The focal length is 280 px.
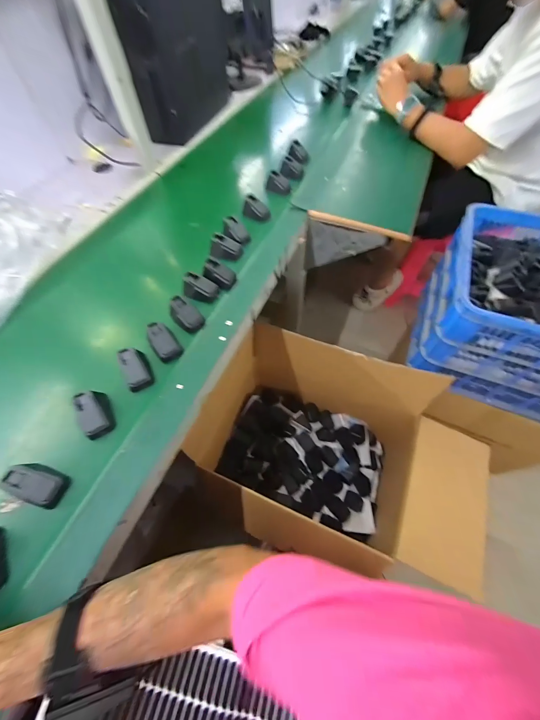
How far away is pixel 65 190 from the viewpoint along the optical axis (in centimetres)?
85.8

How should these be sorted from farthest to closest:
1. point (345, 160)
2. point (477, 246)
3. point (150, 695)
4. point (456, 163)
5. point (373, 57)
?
point (373, 57) → point (345, 160) → point (456, 163) → point (477, 246) → point (150, 695)

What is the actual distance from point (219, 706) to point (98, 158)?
46.11 inches

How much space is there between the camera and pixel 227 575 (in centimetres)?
25.6

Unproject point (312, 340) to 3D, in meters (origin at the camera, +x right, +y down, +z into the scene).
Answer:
(0.106, -0.049, 0.700)

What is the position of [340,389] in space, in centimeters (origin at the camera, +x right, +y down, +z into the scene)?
(19.7, 8.2, 77.6)

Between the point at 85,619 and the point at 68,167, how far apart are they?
43.04 inches

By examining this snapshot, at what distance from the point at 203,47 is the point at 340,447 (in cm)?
136.1

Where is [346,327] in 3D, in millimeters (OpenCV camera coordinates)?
(377, -159, 1373)

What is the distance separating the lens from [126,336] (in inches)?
40.55

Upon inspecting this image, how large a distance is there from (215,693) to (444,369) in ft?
2.472

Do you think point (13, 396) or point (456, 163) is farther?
point (456, 163)

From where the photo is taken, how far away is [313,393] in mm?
860

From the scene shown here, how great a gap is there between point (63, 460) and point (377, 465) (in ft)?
3.154

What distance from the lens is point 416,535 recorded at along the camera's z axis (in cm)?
60.1

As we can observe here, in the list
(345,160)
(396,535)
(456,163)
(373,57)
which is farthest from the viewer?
(373,57)

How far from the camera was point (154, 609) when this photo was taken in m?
0.234

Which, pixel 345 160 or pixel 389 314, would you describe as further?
pixel 389 314

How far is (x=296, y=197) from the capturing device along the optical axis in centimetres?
111.0

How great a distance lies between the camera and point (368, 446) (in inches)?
36.01

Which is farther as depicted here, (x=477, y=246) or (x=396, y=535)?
(x=477, y=246)

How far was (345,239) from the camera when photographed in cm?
71.4

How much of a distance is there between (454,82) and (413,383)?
1160 millimetres
